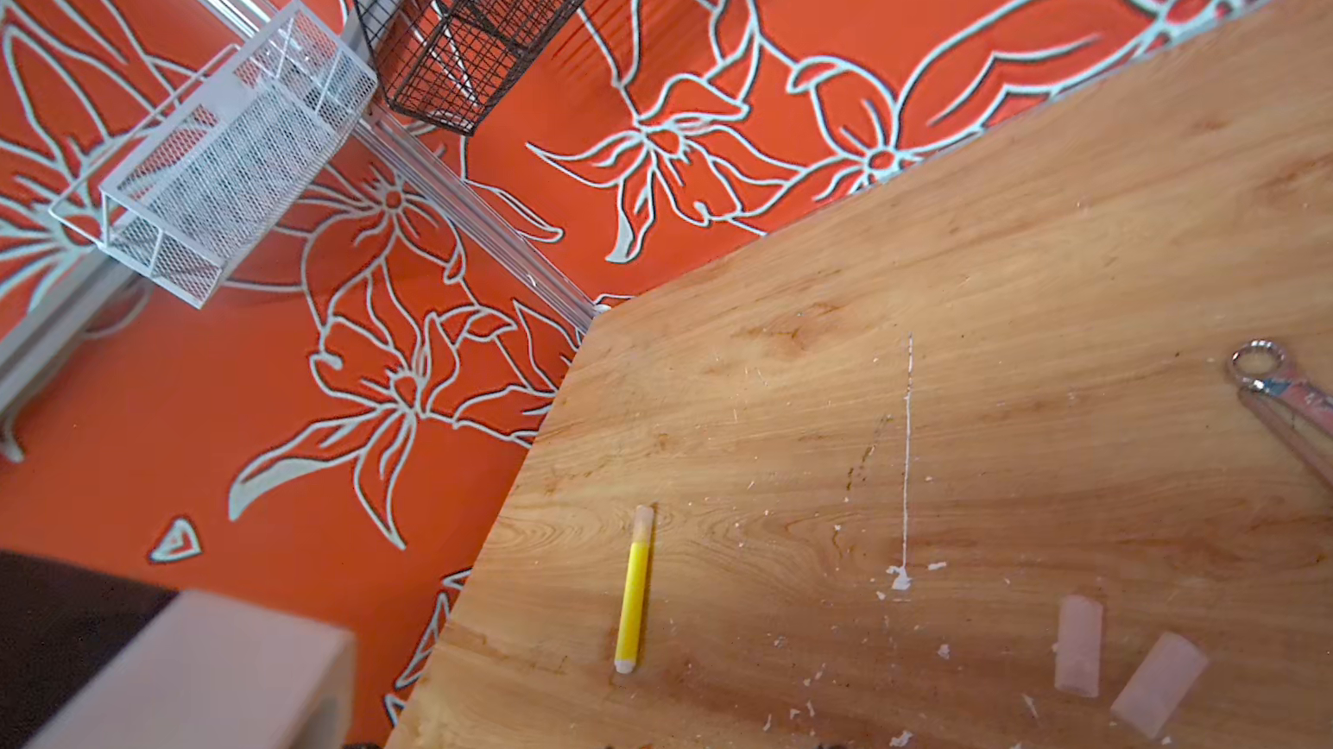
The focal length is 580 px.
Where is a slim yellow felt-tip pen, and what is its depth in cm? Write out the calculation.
Pixel: (646, 511)
Edge pixels: (623, 673), (645, 505)
Size in the image = sqrt((645 - 623)^2 + (673 - 505)^2) = 169 px
Physical size: about 13.6 cm
Distance = focal length * physical size / size in the image = 580 * 13.6 / 169 = 46.7 cm
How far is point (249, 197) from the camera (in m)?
0.50
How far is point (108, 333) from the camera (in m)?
0.54
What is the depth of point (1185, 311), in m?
0.29
